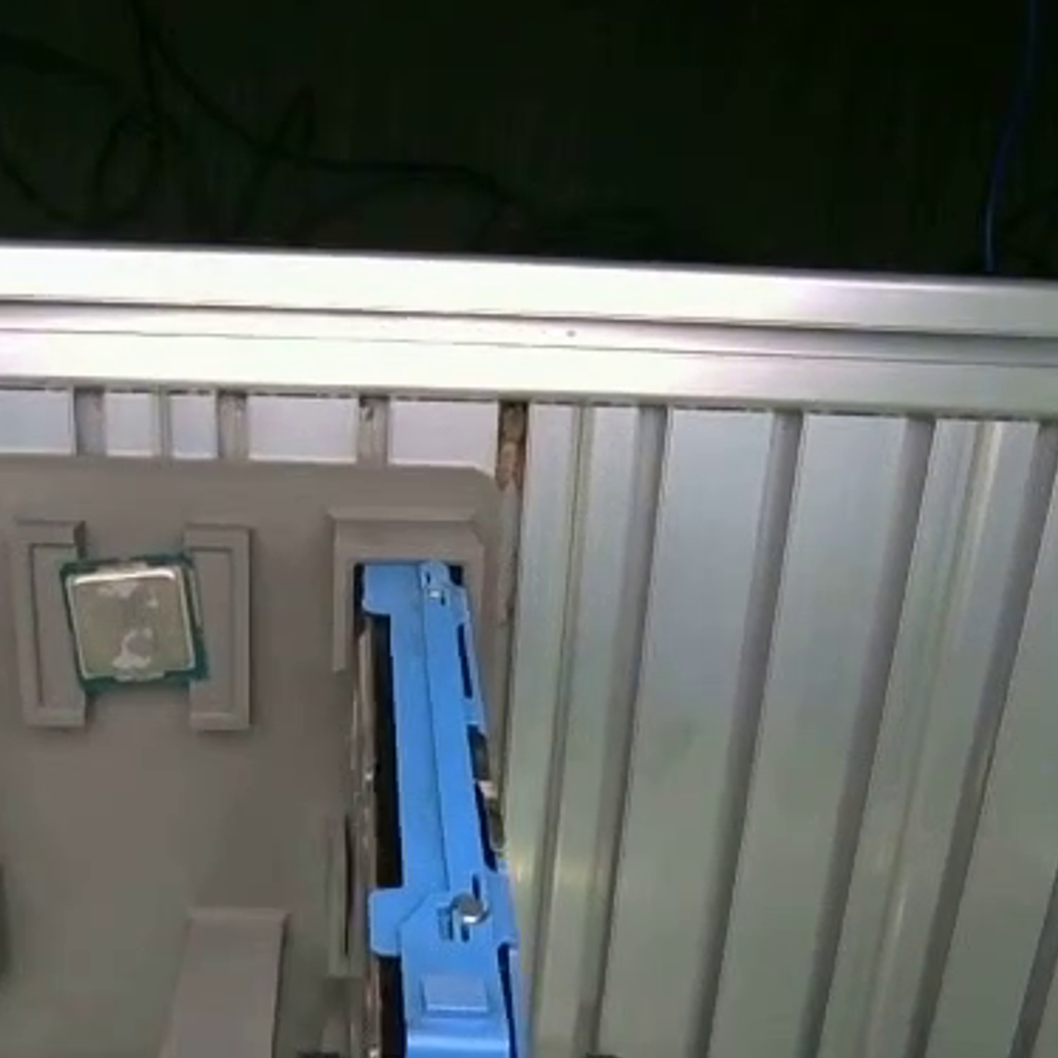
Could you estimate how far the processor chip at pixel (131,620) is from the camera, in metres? 0.311 metres
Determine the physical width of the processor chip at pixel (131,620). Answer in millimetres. 35 millimetres
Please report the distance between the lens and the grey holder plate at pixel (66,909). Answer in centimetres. 35.5 centimetres
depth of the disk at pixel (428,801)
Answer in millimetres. 214 millimetres
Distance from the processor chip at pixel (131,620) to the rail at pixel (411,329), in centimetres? 11.2 centimetres
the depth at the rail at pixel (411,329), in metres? 0.310 metres
